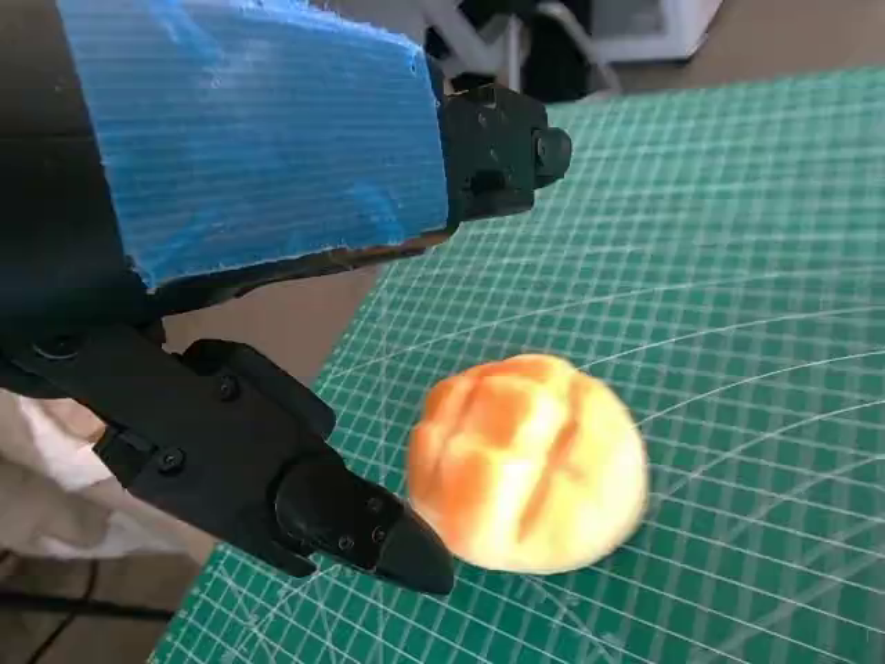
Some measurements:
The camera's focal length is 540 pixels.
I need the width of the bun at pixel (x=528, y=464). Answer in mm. 75 millimeters
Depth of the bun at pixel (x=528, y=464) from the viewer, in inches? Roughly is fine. 6 inches
